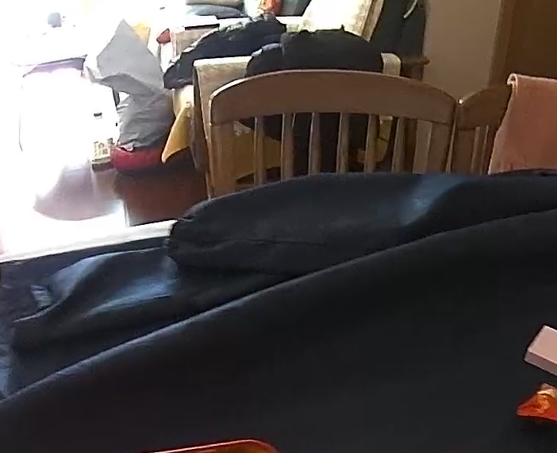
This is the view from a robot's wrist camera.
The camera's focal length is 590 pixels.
What's the distance to pixel x=332, y=133 from the camera position in cm? Round it. Format: JSON
=> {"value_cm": 122}
So how far away from us is pixel x=174, y=47 in this picture in cm? Round it. Format: JSON
=> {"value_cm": 263}
What's the z-distance of pixel x=508, y=311 from the camera in cm? Round it. Format: JSON
=> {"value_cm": 46}
